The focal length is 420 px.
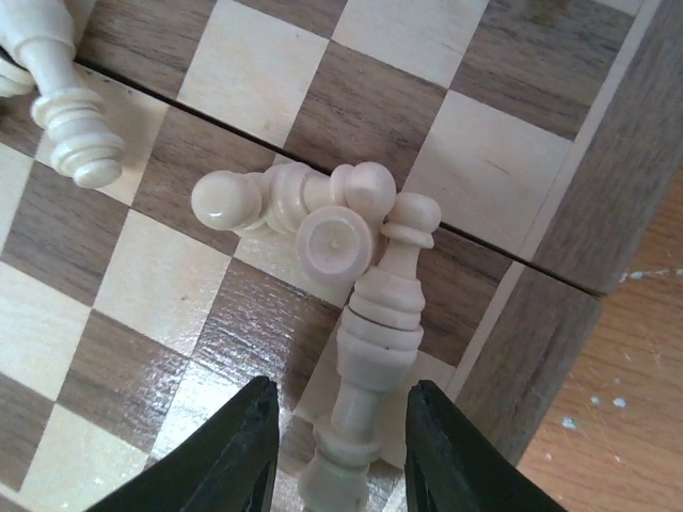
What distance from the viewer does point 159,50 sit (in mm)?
105

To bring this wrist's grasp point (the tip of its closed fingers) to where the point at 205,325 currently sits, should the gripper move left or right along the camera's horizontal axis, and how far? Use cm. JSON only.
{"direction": "left", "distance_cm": 3.6}

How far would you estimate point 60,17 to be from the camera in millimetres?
97

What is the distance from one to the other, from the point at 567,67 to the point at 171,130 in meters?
0.095

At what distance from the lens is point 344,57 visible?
9.9cm

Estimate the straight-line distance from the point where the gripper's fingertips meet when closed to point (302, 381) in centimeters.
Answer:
1.5

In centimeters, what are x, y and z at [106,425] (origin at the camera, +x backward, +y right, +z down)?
(-11.3, -6.4, 4.7)

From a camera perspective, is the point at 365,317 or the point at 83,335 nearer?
the point at 365,317

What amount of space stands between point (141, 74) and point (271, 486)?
0.105m

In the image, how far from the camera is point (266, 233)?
10.3cm

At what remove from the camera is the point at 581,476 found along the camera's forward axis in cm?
12.2

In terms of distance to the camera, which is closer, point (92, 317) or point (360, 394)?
point (360, 394)

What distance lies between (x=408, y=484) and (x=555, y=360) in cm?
4.4

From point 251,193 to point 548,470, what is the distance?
0.118m

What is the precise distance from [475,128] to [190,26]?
75 millimetres

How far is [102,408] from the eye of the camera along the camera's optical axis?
0.371 feet

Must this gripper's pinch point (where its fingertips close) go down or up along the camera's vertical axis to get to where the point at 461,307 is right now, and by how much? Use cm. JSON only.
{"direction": "up", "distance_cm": 2.0}

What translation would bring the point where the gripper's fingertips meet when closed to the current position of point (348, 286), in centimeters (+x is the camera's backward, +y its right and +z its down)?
(-0.6, 0.0, -2.5)

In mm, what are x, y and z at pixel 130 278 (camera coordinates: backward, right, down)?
(-109, -55, 7)

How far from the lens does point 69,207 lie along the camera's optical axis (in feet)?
0.363

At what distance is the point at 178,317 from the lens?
0.108 meters

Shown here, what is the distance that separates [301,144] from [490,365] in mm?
70

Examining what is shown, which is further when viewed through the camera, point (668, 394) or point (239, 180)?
point (668, 394)

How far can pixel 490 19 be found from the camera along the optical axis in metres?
0.095

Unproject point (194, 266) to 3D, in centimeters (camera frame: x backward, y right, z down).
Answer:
(-10.7, -3.7, 0.3)
